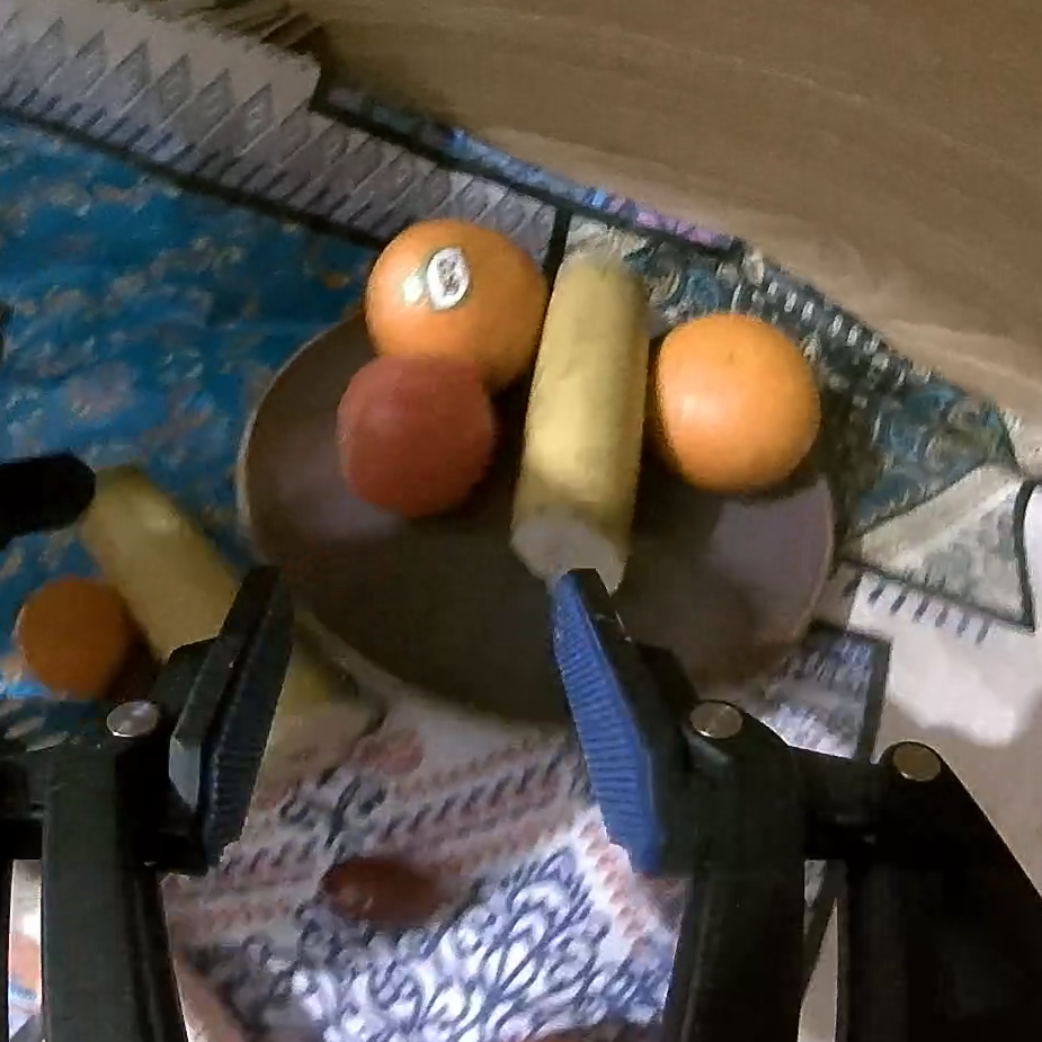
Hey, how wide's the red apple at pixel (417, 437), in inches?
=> 1.9 inches
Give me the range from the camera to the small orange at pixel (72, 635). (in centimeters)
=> 17.4 centimeters
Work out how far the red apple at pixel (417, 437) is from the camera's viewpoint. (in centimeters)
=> 19.4 centimeters
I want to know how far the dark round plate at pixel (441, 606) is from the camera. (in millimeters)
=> 193 millimeters
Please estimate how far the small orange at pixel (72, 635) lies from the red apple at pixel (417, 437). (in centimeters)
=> 11.4 centimeters
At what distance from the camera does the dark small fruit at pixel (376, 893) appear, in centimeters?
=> 13.8 centimeters
